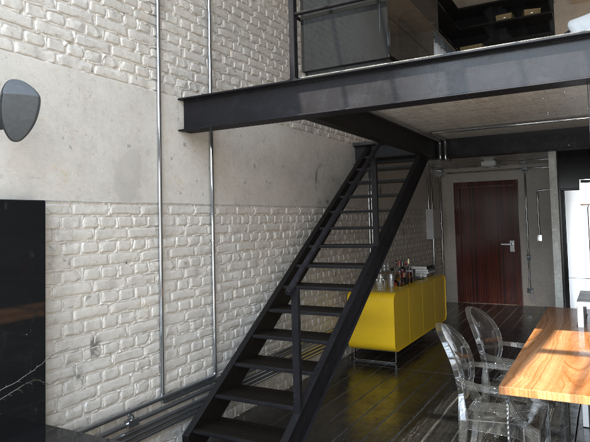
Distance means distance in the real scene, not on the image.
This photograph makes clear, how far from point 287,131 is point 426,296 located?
3068mm

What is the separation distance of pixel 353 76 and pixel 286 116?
1.66 ft

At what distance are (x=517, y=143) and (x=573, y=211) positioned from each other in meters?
1.44

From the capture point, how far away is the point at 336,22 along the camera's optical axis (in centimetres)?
351

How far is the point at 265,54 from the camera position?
5122 mm

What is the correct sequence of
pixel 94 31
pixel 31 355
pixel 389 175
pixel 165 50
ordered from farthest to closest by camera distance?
pixel 389 175 > pixel 165 50 > pixel 94 31 > pixel 31 355

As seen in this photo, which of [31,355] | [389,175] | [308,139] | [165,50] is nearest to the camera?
[31,355]

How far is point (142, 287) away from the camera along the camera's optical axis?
373 cm

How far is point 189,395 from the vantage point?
409 centimetres

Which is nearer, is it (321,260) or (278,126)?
(278,126)

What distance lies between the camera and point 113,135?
11.5ft

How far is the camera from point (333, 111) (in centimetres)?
345

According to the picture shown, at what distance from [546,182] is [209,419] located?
777 cm

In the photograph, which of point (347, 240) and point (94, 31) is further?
point (347, 240)

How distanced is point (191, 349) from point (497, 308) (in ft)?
22.7

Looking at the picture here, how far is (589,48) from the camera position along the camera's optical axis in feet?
9.17

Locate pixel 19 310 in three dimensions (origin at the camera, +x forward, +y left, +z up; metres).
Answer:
(2.85, 1.39, -0.45)

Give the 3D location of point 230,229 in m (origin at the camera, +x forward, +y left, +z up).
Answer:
(4.59, 0.53, -0.07)

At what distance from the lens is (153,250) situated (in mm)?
3826

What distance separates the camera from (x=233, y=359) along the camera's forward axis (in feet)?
14.0

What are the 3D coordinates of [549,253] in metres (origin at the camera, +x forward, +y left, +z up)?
(9.60, -4.38, -0.56)

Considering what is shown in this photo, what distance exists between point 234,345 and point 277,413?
67 cm

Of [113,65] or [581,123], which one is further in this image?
[581,123]
